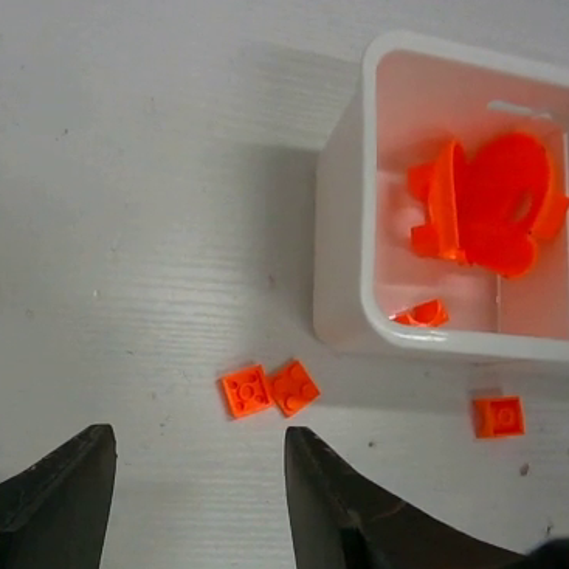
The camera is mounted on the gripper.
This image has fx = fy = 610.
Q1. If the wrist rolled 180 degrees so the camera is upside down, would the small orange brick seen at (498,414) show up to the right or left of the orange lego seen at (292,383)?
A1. left

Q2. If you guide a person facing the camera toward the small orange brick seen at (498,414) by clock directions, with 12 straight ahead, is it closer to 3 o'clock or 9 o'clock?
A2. 9 o'clock

